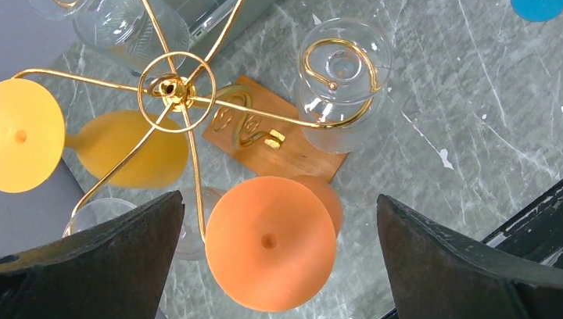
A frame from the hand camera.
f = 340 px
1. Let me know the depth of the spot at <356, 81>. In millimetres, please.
198
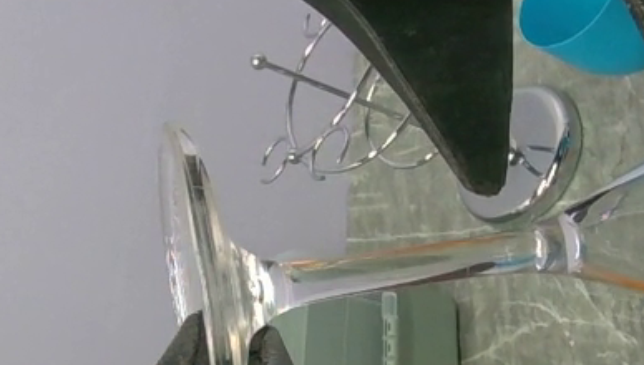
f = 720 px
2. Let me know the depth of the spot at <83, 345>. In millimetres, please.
726
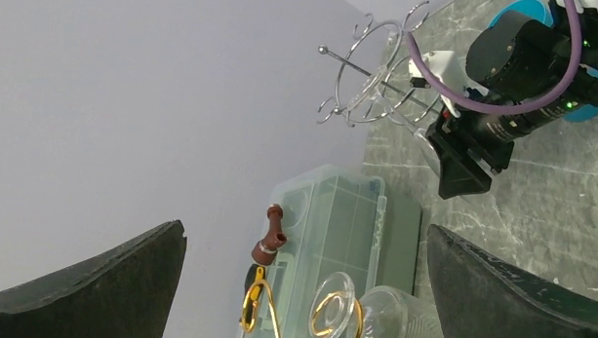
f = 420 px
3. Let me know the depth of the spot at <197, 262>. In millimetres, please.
731
